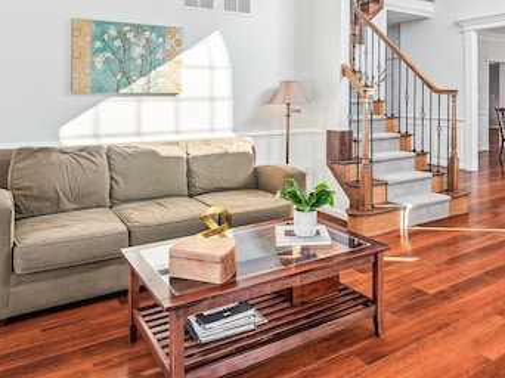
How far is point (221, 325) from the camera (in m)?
2.055
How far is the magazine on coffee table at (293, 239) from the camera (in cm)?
241.0
